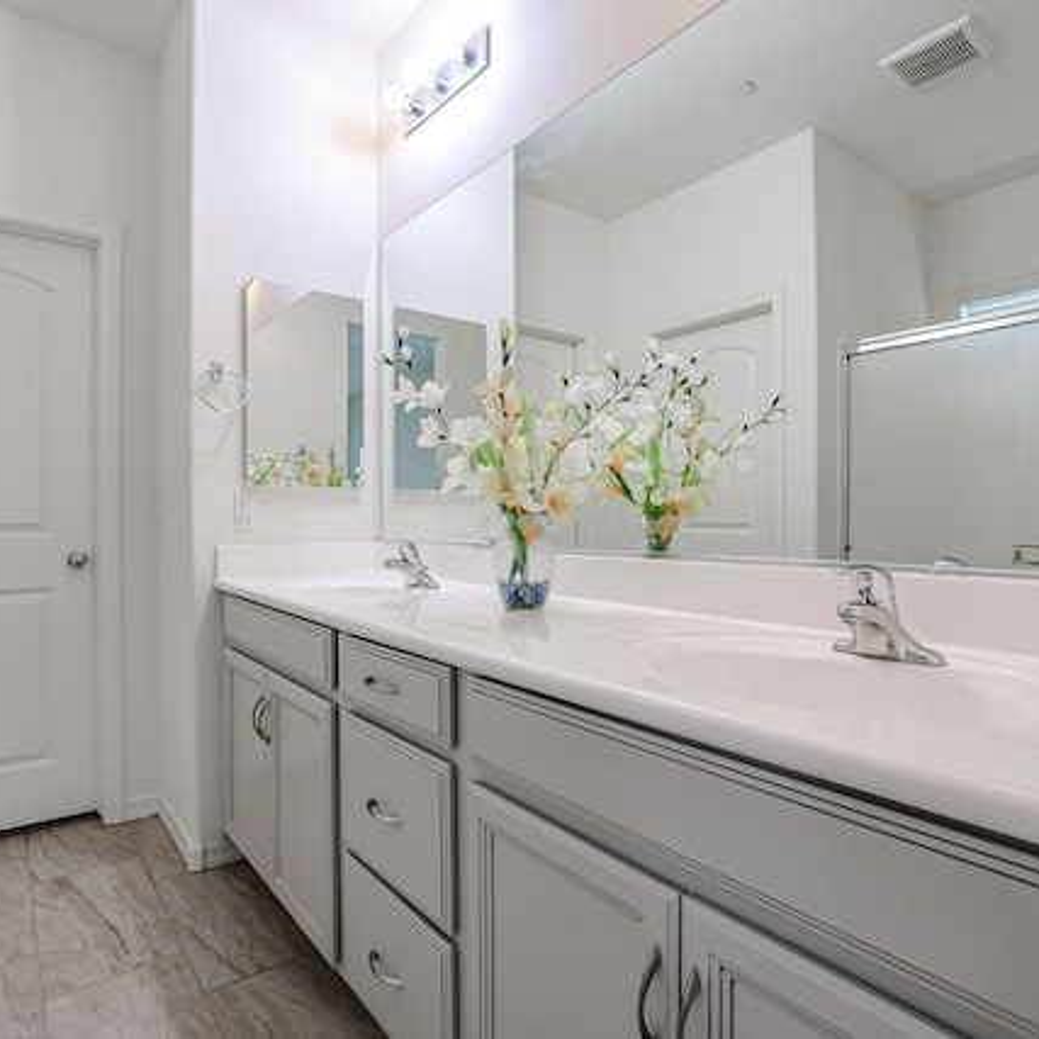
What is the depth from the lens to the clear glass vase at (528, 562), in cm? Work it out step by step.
Opposite edges: (513, 516), (507, 610)
True size across the view ≈ 18.6 cm
Apparent size = √((513 − 507)² + (610 − 516)²) = 94 px
Focal length ≈ 690 px
Distance from the camera = focal length × true size ÷ apparent size = 690 × 18.6 ÷ 94 = 136.5 cm
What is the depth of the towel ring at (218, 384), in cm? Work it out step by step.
Opposite edges: (219, 360), (220, 414)
True size across the view ≈ 15.8 cm
Apparent size = √((220 − 219)² + (414 − 360)²) = 54 px
Distance from the camera = focal length × true size ÷ apparent size = 690 × 15.8 ÷ 54 = 201.9 cm
